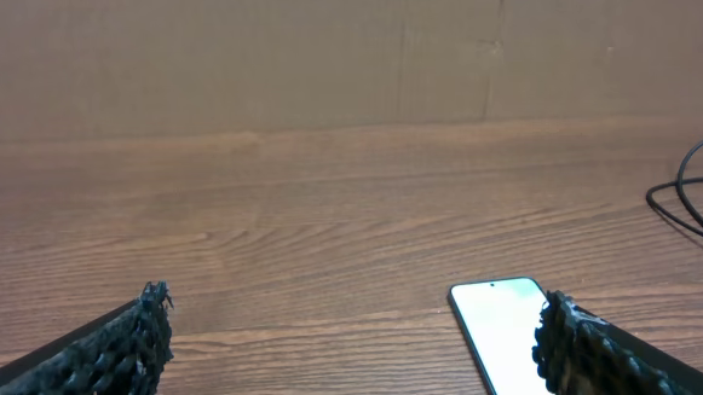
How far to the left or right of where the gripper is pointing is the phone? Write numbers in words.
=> right by eleven centimetres
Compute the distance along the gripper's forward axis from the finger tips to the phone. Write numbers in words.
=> sixteen centimetres
